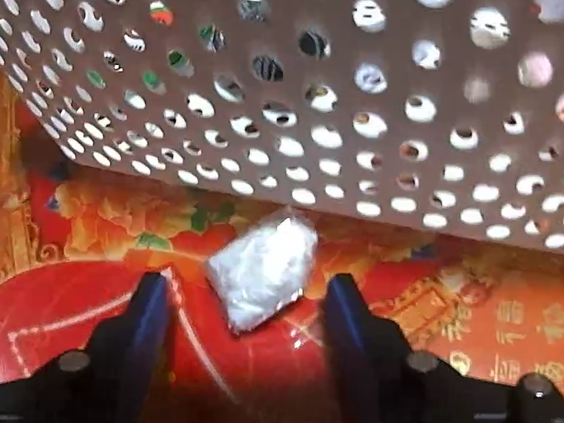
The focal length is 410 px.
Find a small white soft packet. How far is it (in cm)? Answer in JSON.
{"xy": [263, 273], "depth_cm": 12.1}
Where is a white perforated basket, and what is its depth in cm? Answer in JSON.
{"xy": [384, 40], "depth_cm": 7.4}
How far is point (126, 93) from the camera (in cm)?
12.0
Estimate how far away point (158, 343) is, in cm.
11.3
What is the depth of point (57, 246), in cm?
17.6
